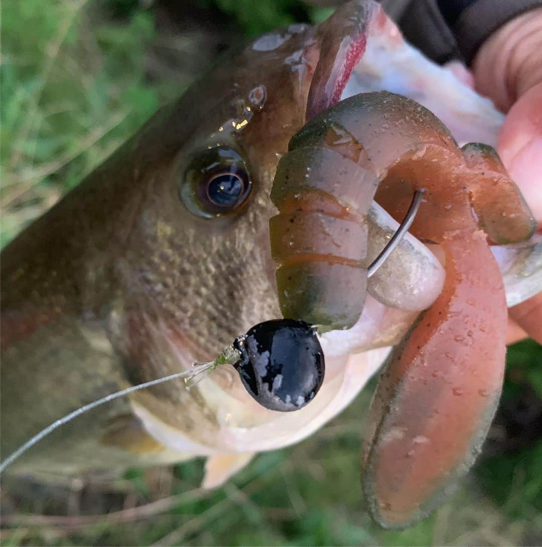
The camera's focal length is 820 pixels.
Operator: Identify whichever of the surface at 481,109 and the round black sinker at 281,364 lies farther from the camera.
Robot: the surface at 481,109
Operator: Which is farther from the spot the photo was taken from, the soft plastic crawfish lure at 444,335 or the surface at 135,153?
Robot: the surface at 135,153
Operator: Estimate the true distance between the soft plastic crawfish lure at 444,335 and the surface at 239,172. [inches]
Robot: 1.8 inches
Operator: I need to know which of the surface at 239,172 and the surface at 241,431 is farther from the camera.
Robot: the surface at 241,431
